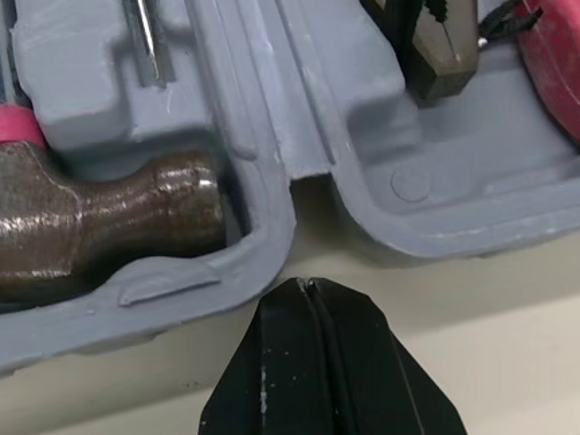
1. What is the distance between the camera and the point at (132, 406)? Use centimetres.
9.4 cm
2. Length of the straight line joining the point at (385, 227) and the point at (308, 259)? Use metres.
0.020 m
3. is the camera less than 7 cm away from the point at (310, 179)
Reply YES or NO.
NO
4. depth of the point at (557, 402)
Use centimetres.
9.8 cm
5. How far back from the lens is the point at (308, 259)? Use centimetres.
10.4 cm
